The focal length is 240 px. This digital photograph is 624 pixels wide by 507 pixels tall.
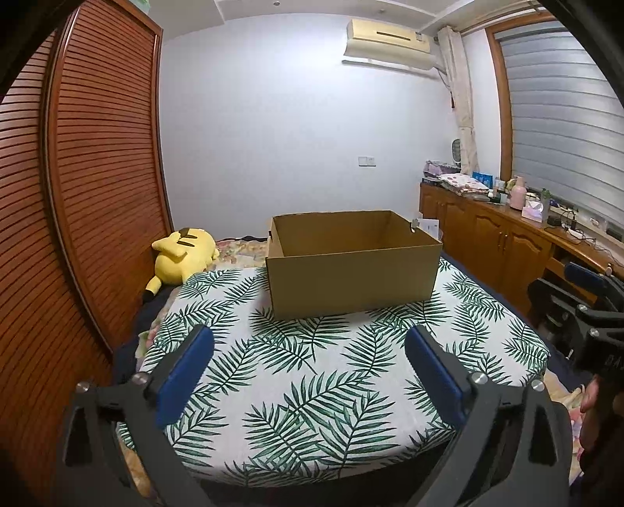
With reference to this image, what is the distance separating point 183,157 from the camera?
182.4 cm

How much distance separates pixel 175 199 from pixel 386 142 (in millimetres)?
2080

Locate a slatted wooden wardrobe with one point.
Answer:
(97,175)

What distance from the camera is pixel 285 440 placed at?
208 millimetres

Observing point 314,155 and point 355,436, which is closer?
point 355,436

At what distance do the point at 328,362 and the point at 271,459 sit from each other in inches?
6.46

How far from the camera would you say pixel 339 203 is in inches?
87.62

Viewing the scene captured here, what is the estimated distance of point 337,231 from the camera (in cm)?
59.2

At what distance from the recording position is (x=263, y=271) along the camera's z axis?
1.892ft

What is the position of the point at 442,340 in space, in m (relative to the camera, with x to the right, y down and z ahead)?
(0.215, 0.134, 0.333)

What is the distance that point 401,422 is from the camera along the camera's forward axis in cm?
21.7

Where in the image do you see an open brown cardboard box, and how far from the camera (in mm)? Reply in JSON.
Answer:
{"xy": [353, 273], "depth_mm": 379}

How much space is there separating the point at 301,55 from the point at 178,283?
207.4cm

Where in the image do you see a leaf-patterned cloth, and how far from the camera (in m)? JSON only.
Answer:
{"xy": [312, 374], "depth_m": 0.300}

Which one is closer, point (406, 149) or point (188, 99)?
point (188, 99)

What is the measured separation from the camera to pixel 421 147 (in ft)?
6.713

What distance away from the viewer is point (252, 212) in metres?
2.149

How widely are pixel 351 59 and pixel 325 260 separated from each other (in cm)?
224.9

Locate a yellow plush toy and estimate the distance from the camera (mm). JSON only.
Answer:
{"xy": [183, 257], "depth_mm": 944}

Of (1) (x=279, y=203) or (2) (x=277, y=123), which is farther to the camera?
(1) (x=279, y=203)

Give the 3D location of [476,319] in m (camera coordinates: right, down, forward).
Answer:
(0.313, 0.115, 0.363)
